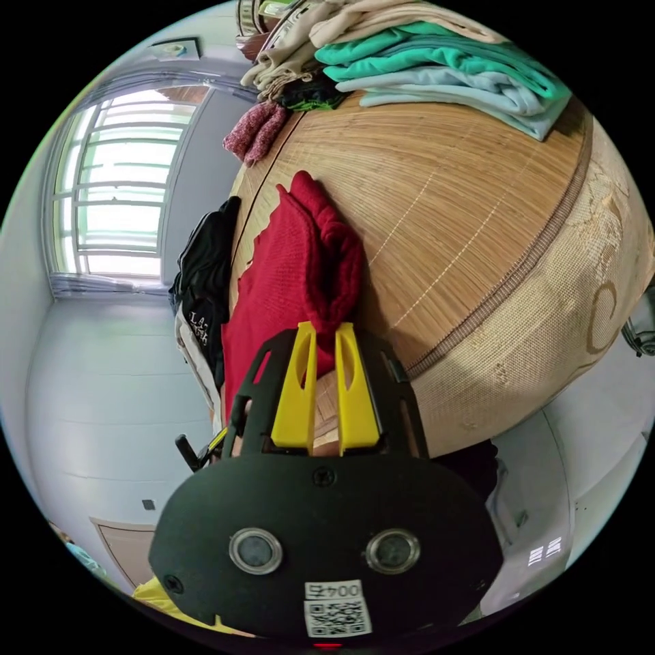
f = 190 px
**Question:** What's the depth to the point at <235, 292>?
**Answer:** 69.5 cm

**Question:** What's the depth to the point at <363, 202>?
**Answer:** 20.1 cm

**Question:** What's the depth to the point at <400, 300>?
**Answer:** 16.5 cm

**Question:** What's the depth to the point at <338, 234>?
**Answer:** 19.7 cm

